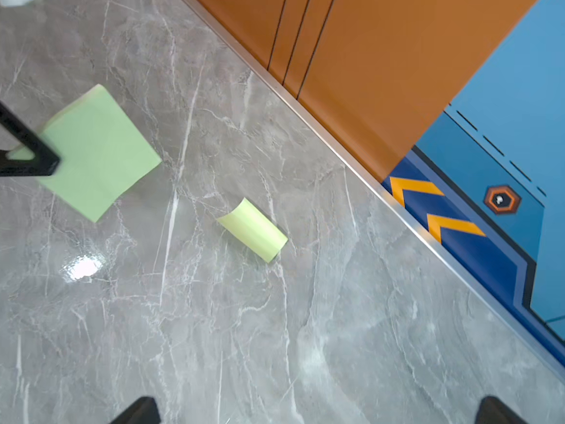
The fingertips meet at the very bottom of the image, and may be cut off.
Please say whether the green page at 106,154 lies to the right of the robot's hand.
No.
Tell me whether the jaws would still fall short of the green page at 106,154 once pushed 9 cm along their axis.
Yes.
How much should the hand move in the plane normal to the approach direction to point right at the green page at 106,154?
16.7 cm left and 2.2 cm up.
